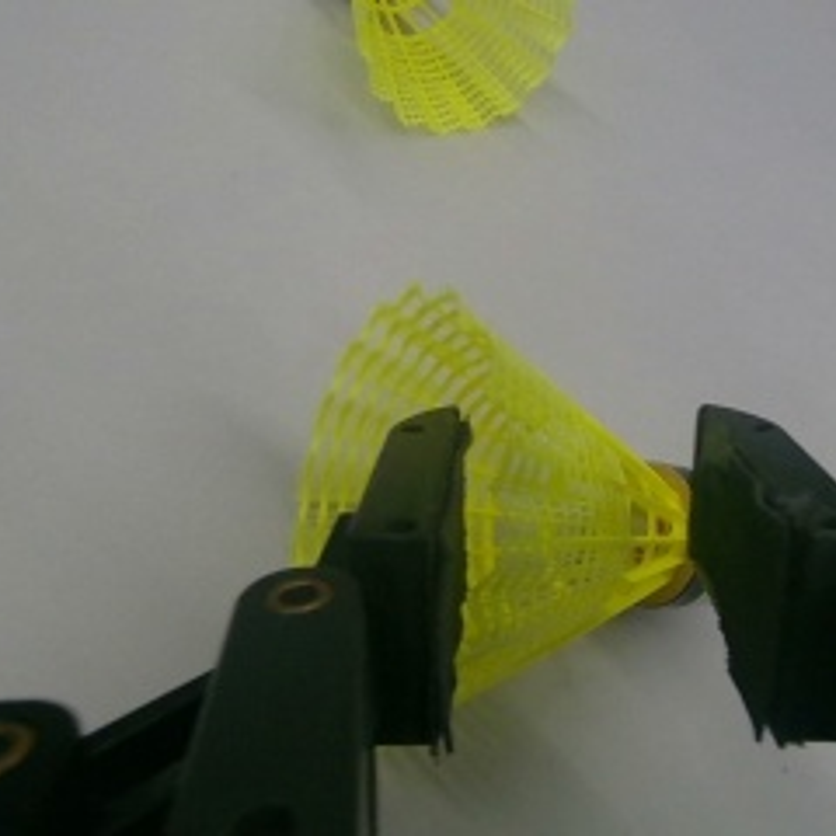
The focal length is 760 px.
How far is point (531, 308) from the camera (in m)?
0.183
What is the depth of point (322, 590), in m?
0.067
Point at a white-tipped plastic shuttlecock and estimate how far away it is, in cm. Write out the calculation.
Pixel: (461, 53)
Opposite edges: (367, 66), (552, 66)
Apparent span = 552 - 367 = 185 px
Real span ≈ 5.2 cm
Depth = focal length · real span / apparent span = 760 · 5.2 / 185 = 21.4 cm
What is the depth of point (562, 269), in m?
0.193
